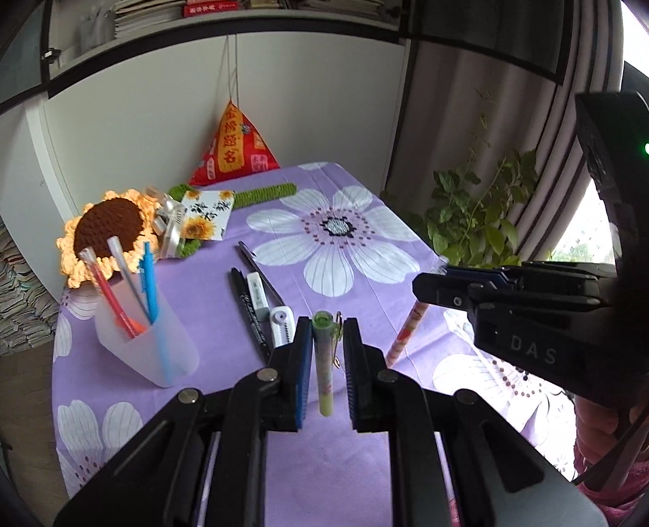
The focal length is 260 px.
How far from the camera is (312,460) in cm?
17.7

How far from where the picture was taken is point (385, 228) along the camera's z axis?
39.7cm

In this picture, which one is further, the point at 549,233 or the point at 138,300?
the point at 549,233

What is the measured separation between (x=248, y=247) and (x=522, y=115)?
2.431ft

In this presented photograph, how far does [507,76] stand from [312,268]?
695 millimetres

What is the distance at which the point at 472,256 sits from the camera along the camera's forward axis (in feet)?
2.00

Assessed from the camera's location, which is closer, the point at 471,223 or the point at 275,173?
the point at 275,173

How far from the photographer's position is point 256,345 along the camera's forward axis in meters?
0.25

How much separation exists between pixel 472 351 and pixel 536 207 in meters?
0.54

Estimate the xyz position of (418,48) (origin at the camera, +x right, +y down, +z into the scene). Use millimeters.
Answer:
(314, -733, 610)

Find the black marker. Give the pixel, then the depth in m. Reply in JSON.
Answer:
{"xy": [252, 317], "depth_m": 0.266}

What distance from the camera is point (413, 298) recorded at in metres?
0.30

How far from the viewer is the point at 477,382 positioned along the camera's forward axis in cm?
22.5

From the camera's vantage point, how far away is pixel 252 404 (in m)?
0.06

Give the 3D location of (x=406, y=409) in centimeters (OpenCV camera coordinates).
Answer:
(2.3, 4.2, 6.3)

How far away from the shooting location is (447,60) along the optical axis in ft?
1.82

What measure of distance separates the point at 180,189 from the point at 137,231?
0.419 feet
